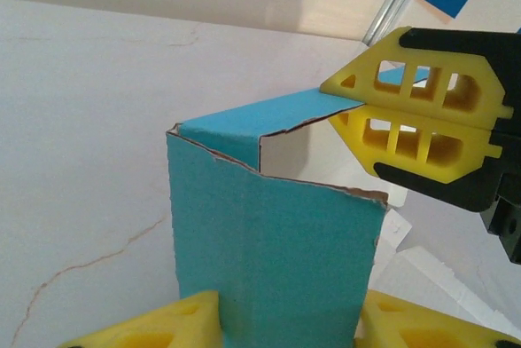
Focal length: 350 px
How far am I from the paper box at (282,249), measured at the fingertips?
2.7 cm
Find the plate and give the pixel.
no plate visible
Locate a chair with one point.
not found
